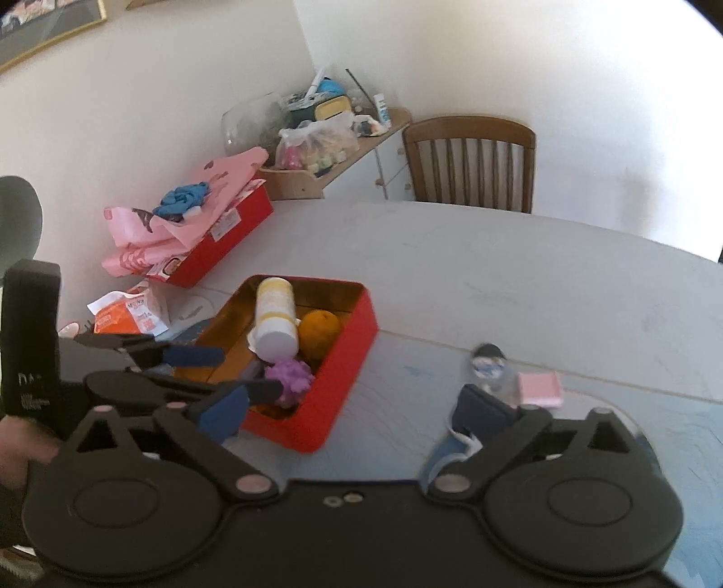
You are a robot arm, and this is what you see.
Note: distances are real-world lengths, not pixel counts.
Question: How much distance lies between point (x=457, y=91) and point (x=611, y=319), point to point?
Answer: ~946 mm

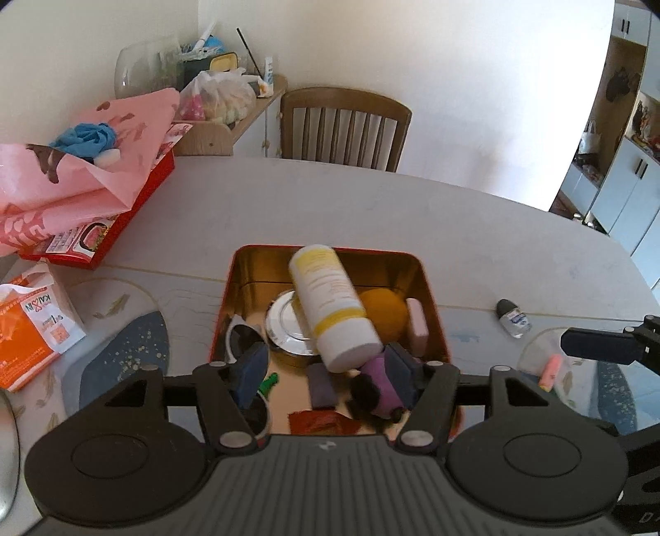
Question: How much distance lies between point (x=345, y=54) and point (x=403, y=152), point to point?
Answer: ~453 mm

